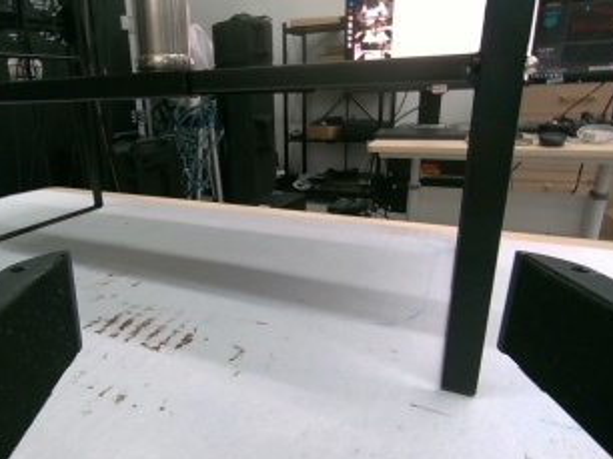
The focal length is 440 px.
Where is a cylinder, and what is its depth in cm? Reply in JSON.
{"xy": [169, 45], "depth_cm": 30.3}
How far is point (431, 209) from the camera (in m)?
1.701
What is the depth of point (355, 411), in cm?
19.3
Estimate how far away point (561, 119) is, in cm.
130.0
